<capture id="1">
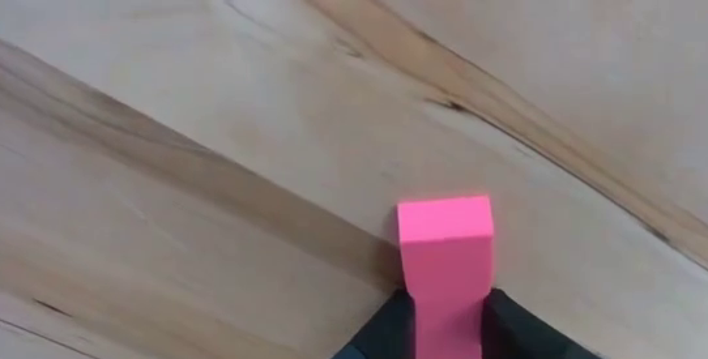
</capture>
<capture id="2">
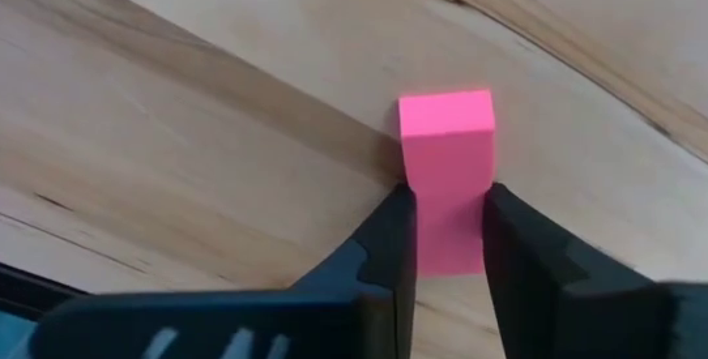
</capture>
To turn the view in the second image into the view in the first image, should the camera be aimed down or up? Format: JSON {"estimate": "up"}
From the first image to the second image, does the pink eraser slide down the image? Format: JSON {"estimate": "no"}
